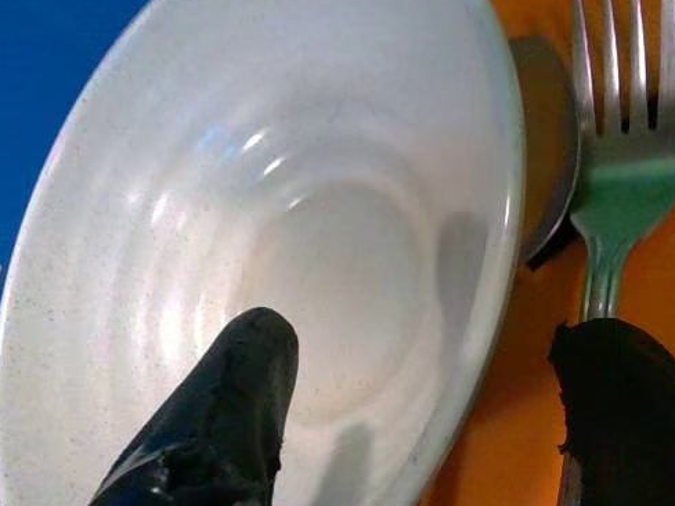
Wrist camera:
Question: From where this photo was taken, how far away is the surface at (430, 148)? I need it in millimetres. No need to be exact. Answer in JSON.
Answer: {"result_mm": 143}

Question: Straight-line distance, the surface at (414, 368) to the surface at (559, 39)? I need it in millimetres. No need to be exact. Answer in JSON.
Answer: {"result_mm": 94}

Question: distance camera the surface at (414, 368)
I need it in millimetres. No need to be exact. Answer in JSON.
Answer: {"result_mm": 140}

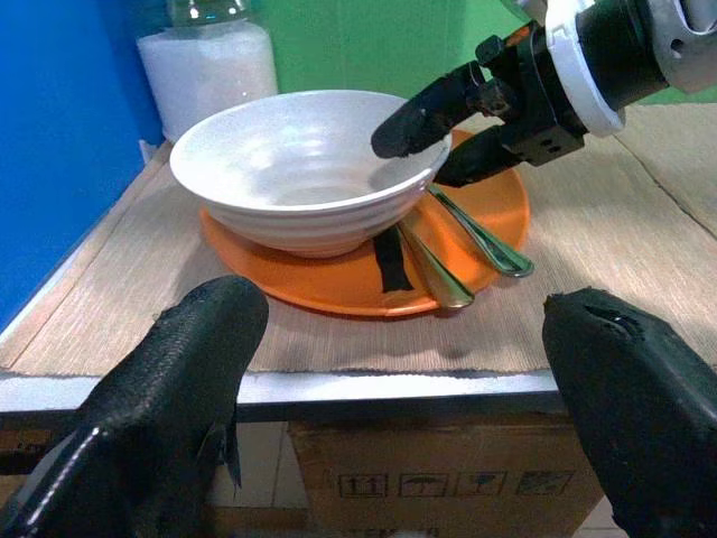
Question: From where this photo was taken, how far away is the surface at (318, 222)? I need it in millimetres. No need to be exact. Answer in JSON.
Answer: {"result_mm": 213}

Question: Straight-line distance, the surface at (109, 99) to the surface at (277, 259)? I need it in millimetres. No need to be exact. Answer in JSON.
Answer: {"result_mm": 200}

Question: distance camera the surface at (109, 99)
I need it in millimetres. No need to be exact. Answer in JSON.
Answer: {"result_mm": 343}

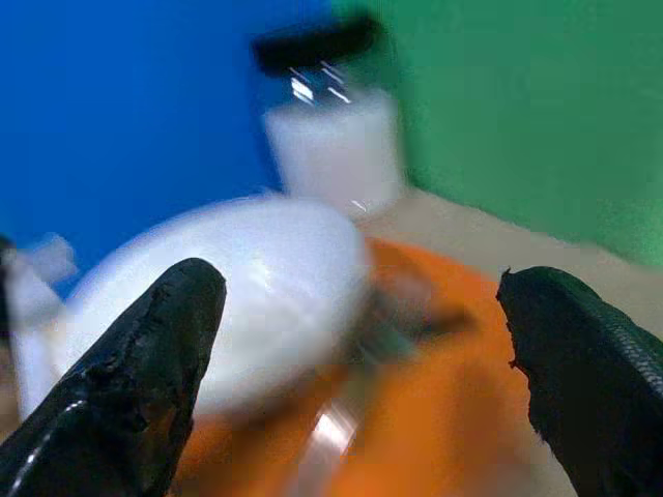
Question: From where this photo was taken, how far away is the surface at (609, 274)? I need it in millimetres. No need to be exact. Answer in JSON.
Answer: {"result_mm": 243}

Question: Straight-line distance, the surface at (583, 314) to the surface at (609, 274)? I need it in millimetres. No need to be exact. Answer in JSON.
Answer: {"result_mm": 208}

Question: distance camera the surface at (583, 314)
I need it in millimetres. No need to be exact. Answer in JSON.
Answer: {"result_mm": 72}

